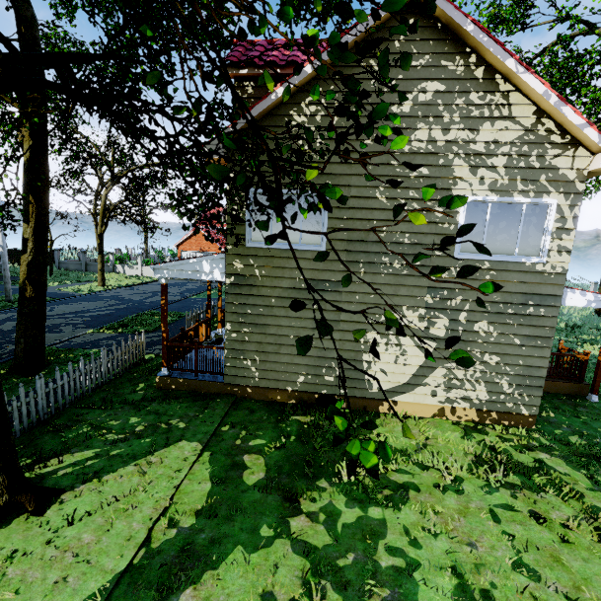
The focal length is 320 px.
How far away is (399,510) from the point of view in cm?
520

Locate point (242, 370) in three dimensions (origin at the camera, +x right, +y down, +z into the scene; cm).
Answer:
(-158, 190, 849)

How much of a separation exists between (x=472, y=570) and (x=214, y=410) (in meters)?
5.79

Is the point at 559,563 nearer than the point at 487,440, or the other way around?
the point at 559,563

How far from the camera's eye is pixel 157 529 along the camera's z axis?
4575mm

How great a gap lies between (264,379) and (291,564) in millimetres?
4575

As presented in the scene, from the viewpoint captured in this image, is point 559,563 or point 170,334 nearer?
point 559,563

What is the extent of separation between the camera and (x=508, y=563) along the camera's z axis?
441cm

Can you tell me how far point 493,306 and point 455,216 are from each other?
2.32 meters

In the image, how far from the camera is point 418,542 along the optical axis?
183 inches

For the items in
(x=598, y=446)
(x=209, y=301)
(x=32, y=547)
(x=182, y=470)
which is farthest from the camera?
(x=209, y=301)

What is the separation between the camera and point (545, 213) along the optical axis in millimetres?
7182

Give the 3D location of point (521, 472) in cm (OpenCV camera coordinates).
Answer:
(436, 340, 628)

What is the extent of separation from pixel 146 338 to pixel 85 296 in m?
12.5

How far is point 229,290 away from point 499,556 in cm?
709

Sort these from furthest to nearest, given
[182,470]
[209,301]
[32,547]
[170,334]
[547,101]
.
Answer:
[170,334] → [209,301] → [547,101] → [182,470] → [32,547]

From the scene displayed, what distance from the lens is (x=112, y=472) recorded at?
560 cm

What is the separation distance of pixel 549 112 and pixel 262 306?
759cm

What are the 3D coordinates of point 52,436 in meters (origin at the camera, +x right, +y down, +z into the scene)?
(-5.23, 2.87, 6.56)

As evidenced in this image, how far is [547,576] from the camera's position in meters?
4.27

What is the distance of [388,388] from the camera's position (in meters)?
8.16

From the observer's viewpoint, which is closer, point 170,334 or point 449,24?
point 449,24

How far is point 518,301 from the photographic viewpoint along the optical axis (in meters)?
7.49
